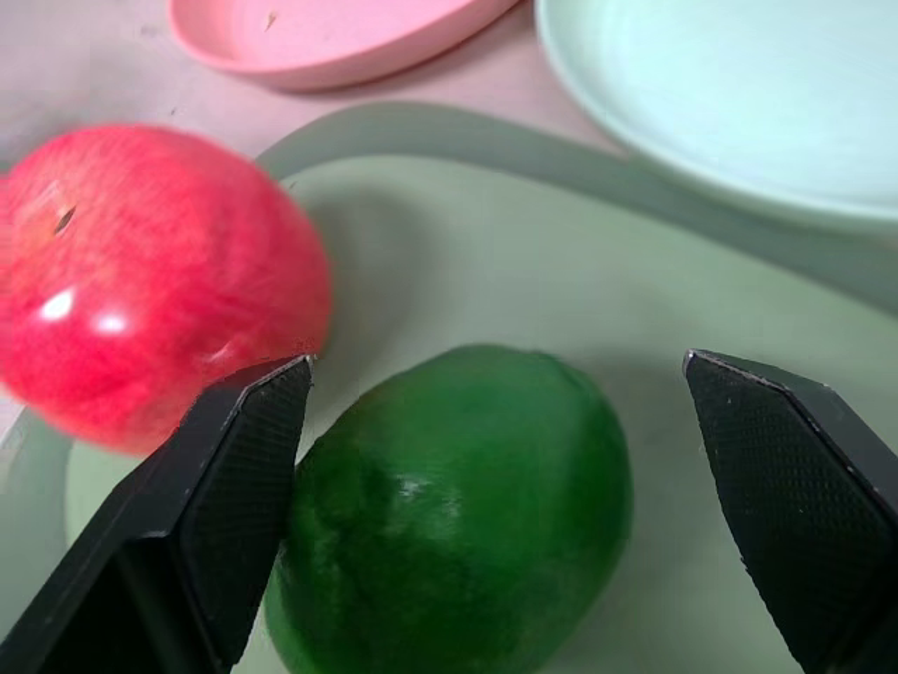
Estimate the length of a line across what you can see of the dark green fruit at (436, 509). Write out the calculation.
True size ≈ 5.8 cm
Opposite edges: (292, 509), (632, 509)
Apparent size = 632 − 292 = 340 px
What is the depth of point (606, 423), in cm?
9.5
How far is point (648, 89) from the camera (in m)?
0.162
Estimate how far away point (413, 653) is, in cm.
7.7
